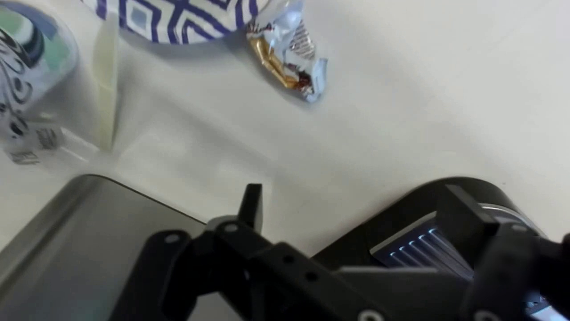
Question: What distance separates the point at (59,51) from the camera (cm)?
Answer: around 23.3 cm

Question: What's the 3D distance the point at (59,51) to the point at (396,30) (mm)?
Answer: around 241 mm

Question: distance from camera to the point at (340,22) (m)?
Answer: around 0.233 m

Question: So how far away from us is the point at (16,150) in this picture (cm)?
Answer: around 30.2 cm

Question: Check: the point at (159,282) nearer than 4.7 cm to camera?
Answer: no

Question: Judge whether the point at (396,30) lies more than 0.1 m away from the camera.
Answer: yes

